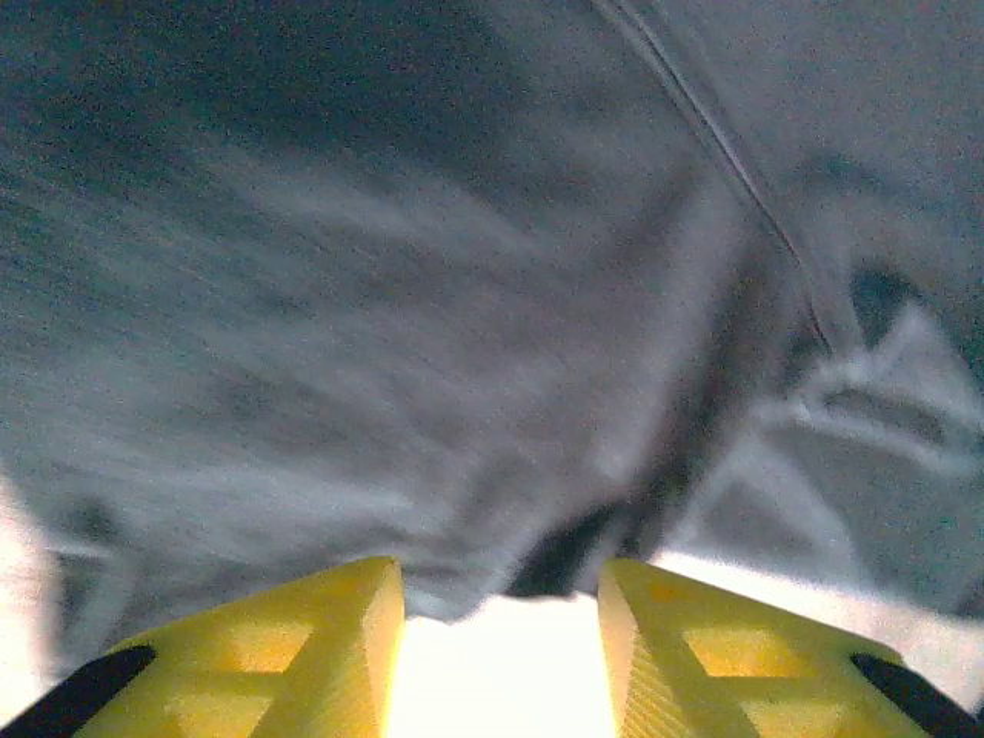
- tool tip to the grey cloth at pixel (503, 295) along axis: 76 mm
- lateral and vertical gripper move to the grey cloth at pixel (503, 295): 0 mm right, 20 mm up
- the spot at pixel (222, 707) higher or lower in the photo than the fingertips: lower
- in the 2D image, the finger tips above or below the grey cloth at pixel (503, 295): below
